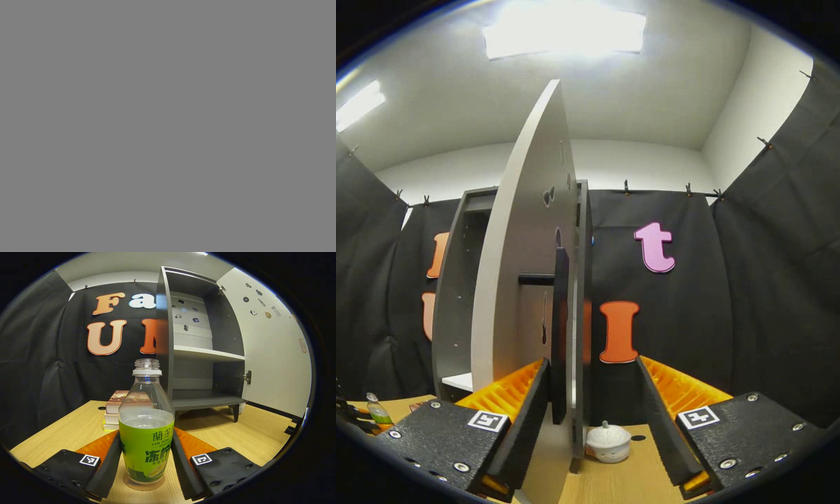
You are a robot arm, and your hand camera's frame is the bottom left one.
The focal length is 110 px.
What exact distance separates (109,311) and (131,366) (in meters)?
0.537

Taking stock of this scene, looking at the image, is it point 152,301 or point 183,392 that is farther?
point 152,301

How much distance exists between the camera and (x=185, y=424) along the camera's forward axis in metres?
0.465

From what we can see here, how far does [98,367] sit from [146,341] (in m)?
0.395

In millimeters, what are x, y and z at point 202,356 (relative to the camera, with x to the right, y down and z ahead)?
(142, -99, 436)

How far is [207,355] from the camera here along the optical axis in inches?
15.73

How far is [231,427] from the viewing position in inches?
16.18

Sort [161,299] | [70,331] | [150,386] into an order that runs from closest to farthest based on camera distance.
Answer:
[150,386], [161,299], [70,331]

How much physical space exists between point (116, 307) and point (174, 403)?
2.891 ft

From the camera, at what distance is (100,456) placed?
0.061 metres

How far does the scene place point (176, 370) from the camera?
2.038 feet

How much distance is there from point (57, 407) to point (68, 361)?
41.3 centimetres

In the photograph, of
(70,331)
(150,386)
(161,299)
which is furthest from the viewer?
(70,331)

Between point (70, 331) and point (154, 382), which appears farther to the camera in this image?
point (70, 331)

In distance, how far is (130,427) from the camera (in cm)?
9.1

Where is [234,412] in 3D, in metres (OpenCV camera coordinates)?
(0.325, 0.183, 0.440)

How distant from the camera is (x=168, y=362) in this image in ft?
1.088

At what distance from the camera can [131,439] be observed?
9.0cm

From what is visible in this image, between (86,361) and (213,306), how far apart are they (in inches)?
40.17

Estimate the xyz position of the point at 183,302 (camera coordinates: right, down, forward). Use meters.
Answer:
(0.141, -0.606, 0.626)

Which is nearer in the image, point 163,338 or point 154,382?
point 154,382

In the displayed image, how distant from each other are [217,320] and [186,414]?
0.673 metres

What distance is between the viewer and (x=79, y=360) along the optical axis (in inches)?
24.99
